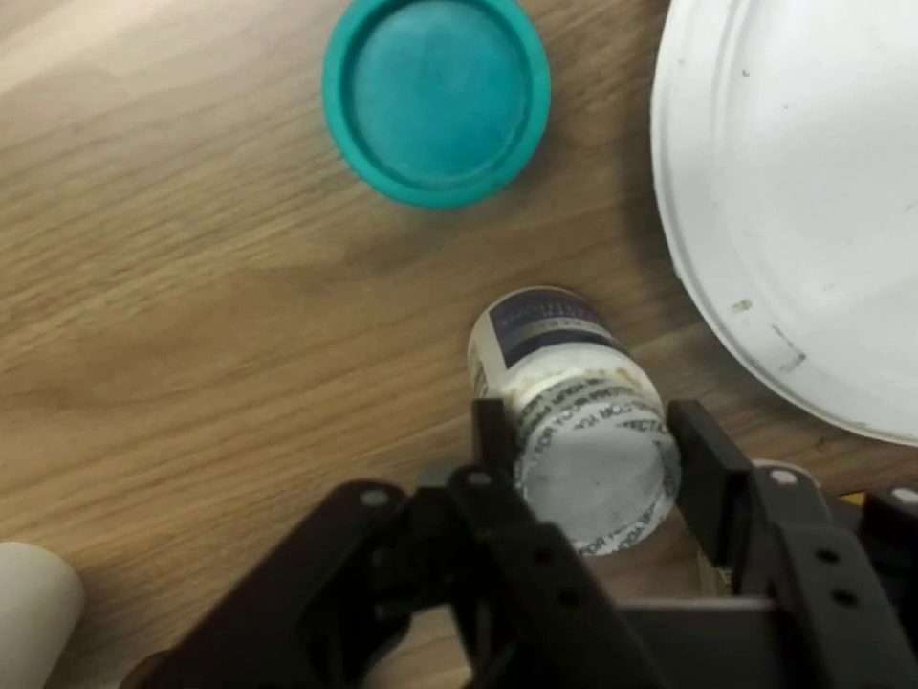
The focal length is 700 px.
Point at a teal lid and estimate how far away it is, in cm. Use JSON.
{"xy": [435, 68], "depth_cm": 15.6}
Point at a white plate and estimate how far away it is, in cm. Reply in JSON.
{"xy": [861, 127], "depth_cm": 20.8}
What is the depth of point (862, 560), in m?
0.095
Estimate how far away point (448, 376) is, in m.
0.242
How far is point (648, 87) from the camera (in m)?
0.206
